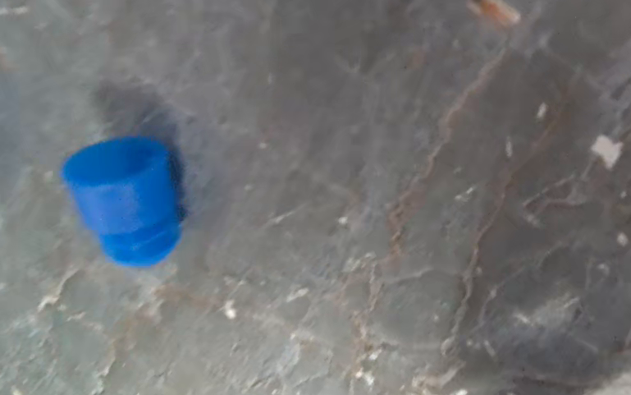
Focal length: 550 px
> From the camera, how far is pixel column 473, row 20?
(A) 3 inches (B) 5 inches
A
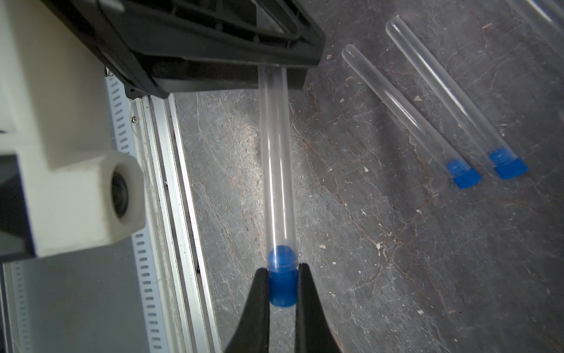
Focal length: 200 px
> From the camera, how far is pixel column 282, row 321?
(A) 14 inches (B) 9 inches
B
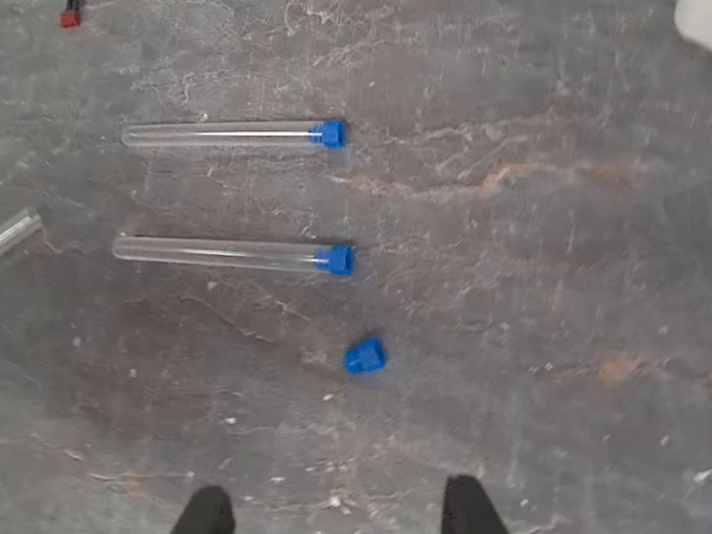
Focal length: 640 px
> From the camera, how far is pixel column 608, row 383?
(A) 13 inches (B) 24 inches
A
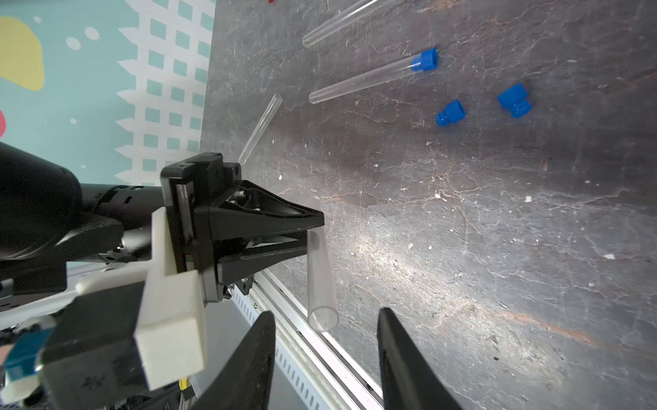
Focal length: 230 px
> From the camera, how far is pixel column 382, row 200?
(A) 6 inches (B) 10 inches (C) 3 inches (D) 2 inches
B
